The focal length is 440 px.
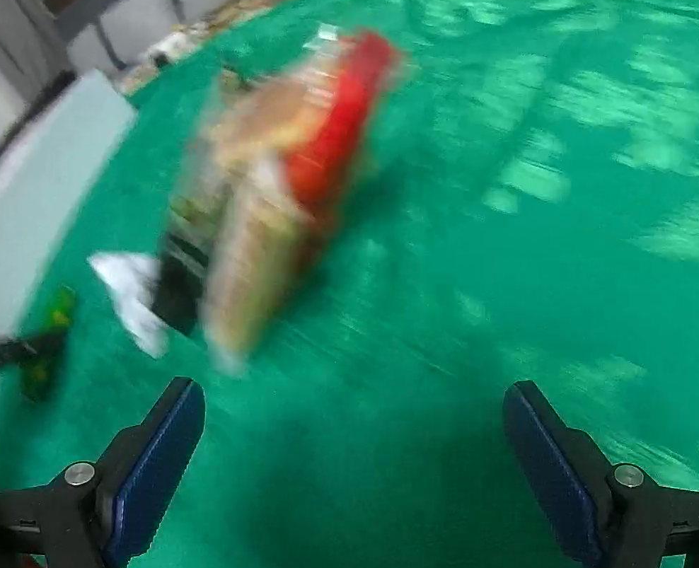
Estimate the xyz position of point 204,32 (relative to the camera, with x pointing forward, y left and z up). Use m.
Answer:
(1.028, 0.407, 0.700)

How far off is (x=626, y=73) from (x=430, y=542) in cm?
24.7

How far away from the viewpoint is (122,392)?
229mm

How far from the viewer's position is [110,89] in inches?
20.29

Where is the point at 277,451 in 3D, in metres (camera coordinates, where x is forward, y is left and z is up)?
(0.166, 0.029, -0.068)

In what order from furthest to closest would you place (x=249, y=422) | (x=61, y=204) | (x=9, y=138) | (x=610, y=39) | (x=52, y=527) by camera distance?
(x=9, y=138) → (x=61, y=204) → (x=610, y=39) → (x=249, y=422) → (x=52, y=527)

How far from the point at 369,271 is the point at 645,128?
0.153m

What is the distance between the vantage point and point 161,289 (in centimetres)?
21.0

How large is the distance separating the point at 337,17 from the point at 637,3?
1.015 feet

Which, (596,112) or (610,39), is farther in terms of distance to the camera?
(610,39)

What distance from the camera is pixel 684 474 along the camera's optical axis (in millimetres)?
95

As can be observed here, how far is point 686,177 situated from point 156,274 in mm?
257

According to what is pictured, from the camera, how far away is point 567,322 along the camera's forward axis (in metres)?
0.142

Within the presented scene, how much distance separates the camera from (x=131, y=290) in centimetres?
21.7

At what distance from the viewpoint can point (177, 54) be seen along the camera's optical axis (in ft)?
3.267

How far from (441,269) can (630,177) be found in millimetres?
96

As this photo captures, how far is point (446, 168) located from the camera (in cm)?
21.0

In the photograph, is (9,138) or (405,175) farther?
(9,138)

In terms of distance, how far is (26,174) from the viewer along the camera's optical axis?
392 millimetres

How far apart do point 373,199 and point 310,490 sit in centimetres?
14.1

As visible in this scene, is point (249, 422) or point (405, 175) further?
point (405, 175)

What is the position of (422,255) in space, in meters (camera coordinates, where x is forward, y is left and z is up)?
(0.187, -0.032, 0.012)

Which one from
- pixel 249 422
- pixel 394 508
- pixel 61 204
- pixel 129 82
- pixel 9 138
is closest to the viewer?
pixel 394 508
